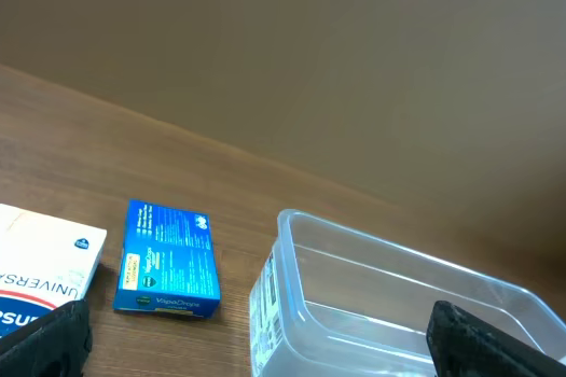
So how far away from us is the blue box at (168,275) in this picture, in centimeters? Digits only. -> 28.3
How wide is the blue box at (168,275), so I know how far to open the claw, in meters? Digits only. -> 0.078
